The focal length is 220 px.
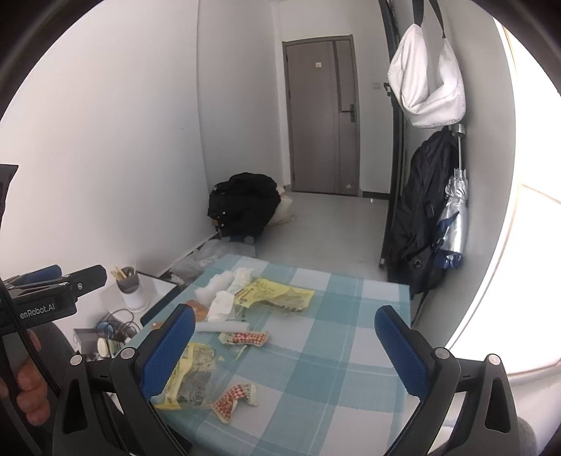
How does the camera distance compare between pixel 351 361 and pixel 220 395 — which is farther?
pixel 351 361

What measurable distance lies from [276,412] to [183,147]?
4.300 ft

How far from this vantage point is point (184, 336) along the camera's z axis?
89 mm

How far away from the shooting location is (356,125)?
2.036m

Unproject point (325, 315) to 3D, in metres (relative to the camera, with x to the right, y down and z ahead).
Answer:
(0.067, 0.122, 0.351)

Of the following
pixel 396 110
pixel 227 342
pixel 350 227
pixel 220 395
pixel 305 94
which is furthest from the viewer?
pixel 305 94

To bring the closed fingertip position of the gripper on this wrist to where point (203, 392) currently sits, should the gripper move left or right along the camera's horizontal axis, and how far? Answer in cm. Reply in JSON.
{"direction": "left", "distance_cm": 11.4}

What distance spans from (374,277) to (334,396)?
3.168ft

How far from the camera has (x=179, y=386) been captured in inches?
8.64

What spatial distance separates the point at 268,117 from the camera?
6.578 ft

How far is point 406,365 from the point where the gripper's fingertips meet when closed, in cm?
7.9

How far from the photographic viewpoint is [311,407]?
21.1 cm

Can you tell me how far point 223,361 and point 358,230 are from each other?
1.508 meters

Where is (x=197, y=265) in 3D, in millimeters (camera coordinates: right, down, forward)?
(-448, 111, 1034)

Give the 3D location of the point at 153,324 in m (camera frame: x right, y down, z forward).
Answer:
(-0.250, 0.152, 0.331)

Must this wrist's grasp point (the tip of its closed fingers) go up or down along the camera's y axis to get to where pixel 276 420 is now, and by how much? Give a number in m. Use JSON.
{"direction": "down", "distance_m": 0.177}

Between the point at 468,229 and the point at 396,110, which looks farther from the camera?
the point at 396,110

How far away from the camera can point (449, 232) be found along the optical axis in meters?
0.365

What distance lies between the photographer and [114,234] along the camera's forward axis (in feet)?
2.549

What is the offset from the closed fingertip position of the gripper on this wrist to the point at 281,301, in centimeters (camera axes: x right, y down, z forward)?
(-1.0, 6.3, 23.7)

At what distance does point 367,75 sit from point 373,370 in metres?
2.581

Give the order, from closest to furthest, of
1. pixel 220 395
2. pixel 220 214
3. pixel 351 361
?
pixel 220 395, pixel 351 361, pixel 220 214

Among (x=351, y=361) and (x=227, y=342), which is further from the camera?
(x=227, y=342)

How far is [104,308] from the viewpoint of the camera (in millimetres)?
710

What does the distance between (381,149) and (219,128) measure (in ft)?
5.554

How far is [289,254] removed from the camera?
134.9 cm

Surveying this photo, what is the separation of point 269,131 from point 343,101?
2.966 ft
